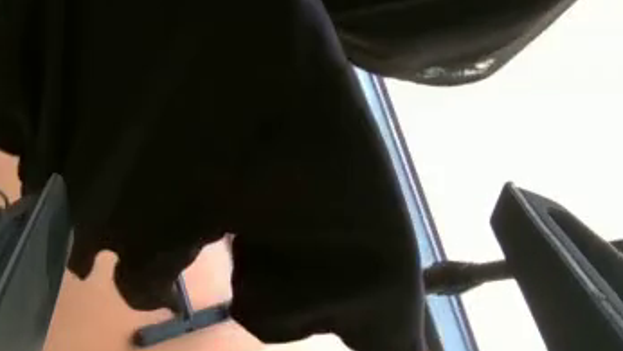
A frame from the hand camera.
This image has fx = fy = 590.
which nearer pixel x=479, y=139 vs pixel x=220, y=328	pixel x=220, y=328
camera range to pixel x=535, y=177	4.2 feet
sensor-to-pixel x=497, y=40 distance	1.9 feet
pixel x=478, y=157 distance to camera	4.6 feet
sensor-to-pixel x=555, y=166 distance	4.0 feet
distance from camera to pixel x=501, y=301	4.6 feet
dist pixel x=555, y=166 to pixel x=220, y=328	2.5 feet
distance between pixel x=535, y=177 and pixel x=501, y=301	1.0 feet
